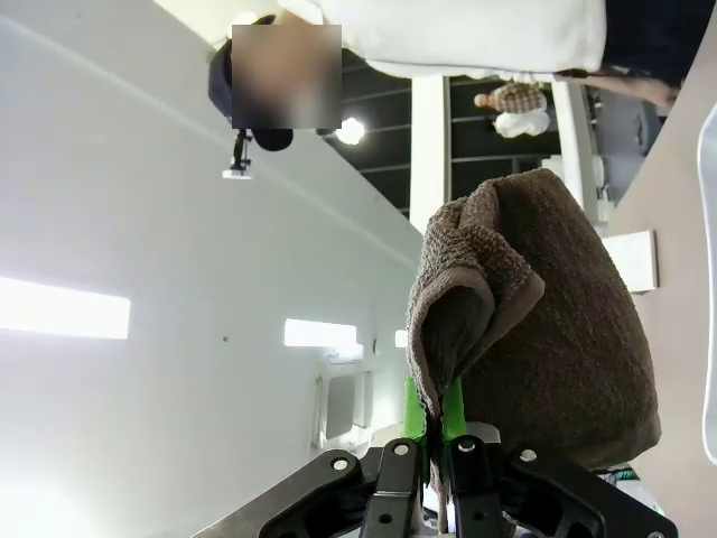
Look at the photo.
What is the depth value of pixel [66, 314]? Answer in centimetres. Roughly is fine.
approximately 130 cm
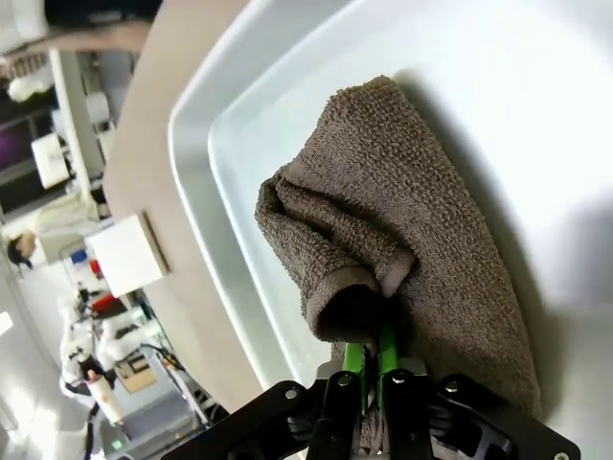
What is the depth value of pixel [329, 258]? Answer in centimetres. Roughly is fine.
approximately 12 cm
